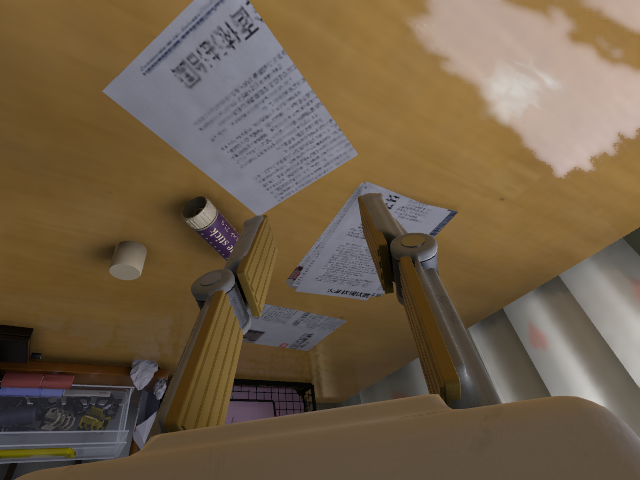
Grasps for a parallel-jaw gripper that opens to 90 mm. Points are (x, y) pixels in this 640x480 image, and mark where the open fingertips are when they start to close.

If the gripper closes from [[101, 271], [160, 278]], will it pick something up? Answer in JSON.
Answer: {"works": false, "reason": "misses"}

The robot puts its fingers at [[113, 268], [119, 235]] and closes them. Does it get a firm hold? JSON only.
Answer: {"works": true}

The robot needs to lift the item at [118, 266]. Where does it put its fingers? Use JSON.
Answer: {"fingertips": [[100, 248], [157, 260]]}

